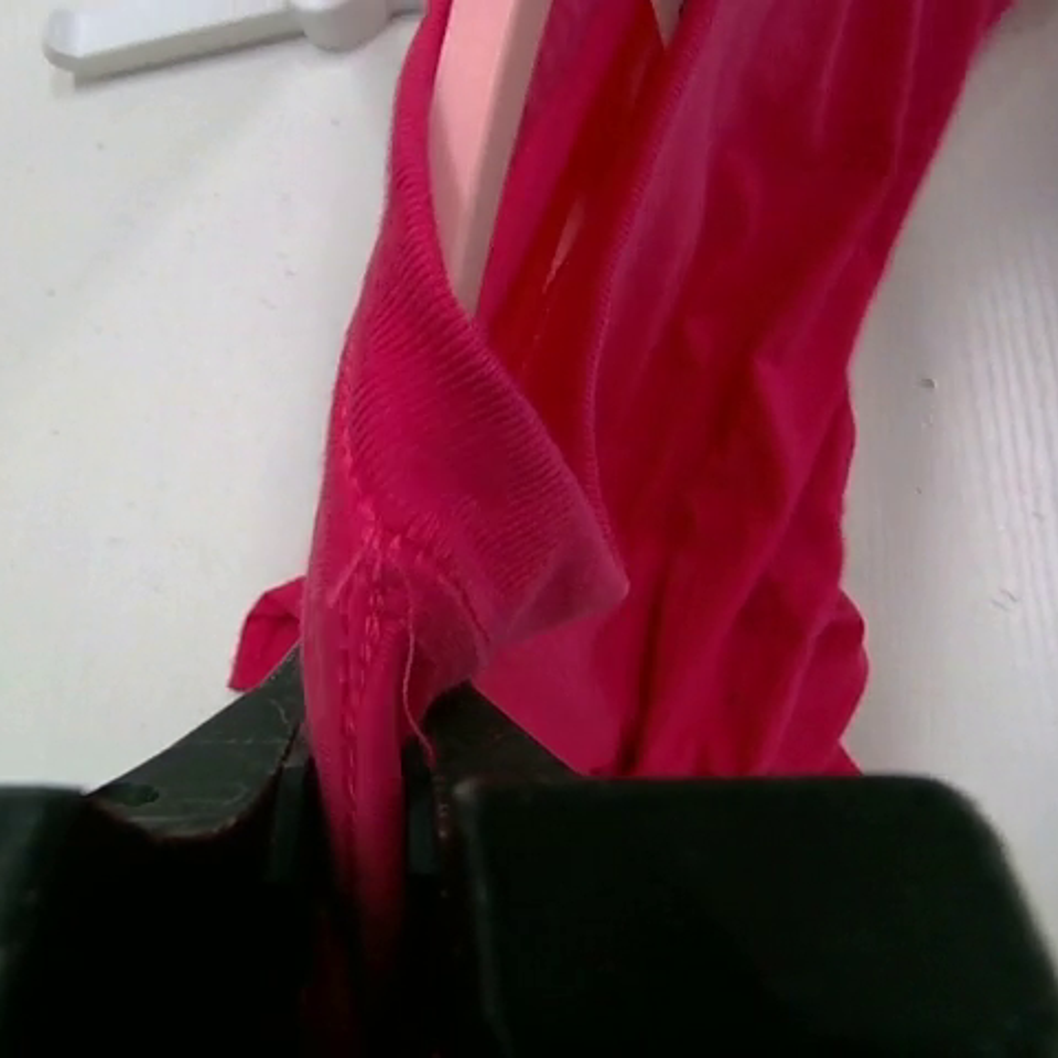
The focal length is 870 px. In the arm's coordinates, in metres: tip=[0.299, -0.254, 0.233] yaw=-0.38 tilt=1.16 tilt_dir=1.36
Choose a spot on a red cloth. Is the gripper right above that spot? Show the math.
Red cloth: at (653, 384)
Spot straight below the gripper: (594, 699)
Offset right in the picture ≈ 0.038 m
Offset up in the picture ≈ 0.105 m
Picture right, in the arm's axes = (cos(yaw), sin(yaw)) = (cos(-0.38), sin(-0.38)) = (0.929, -0.371)
Picture up, in the arm's axes = (-sin(yaw), cos(yaw)) = (0.371, 0.929)
Move = offset right × picture right + offset up × picture up = 0.038 × (0.929, -0.371) + 0.105 × (0.371, 0.929) = (0.074, 0.083) m
Goal = tip + move = (0.299, -0.254) + (0.074, 0.083) = (0.373, -0.171) m
Distance to move = √(0.074² + 0.083²) = 0.111 m
Lined up (within 0.02 m)? 0.111 ≥ 0.02, so no
